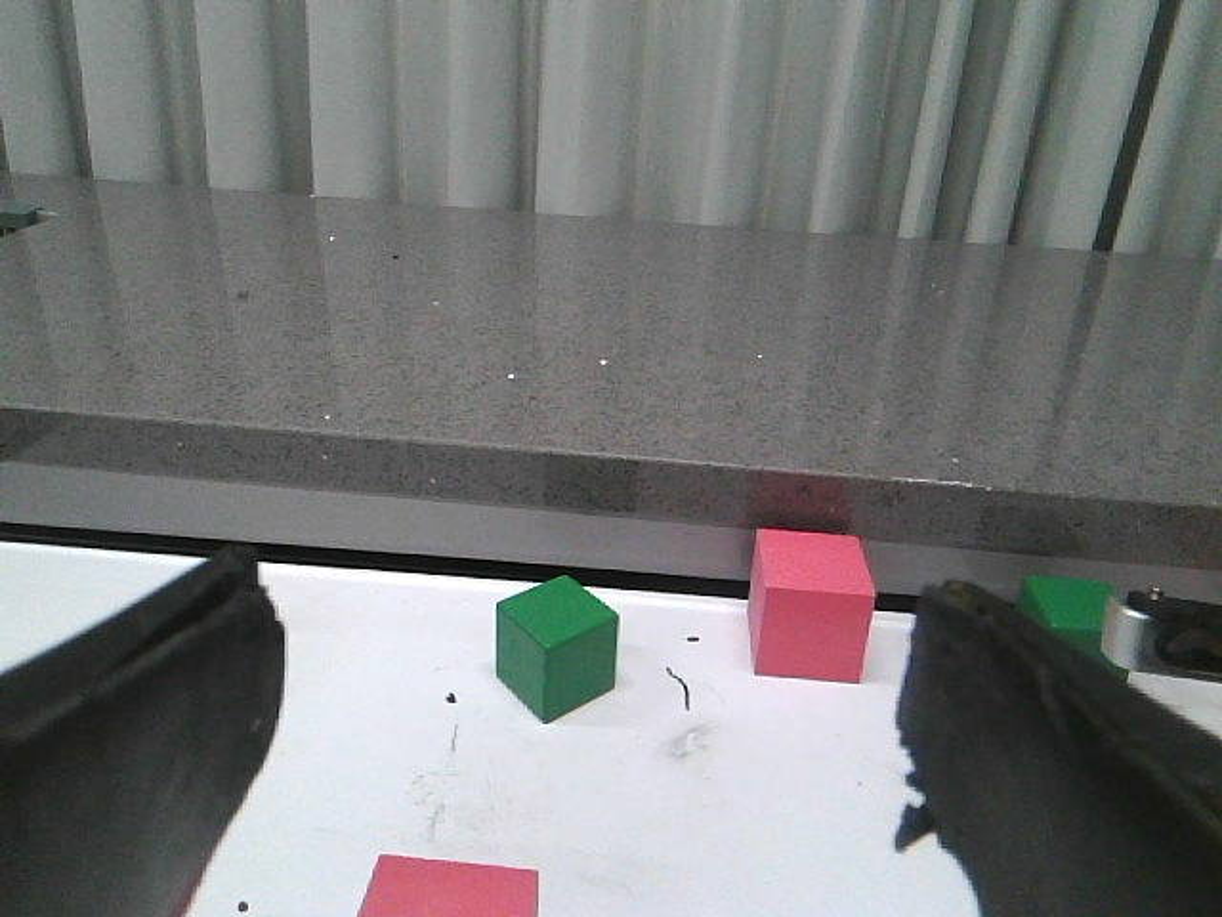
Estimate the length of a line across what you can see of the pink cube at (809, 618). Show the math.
True span ≈ 8.1 cm
Endpoints: (805, 676), (817, 533)
Apparent span = √((817 - 805)² + (676 - 533)²) = 144 px
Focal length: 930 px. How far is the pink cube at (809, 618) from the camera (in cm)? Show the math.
Distance from the camera = focal length × true span / apparent span = 930 × 8.1 / 144 = 52.3 cm
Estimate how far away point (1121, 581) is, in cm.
56.8
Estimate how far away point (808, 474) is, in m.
0.552
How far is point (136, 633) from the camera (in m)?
0.076
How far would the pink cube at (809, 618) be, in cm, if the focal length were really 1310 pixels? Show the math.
Distance from the camera = focal length × true span / apparent span = 1310 × 8.1 / 144 = 73.7 cm
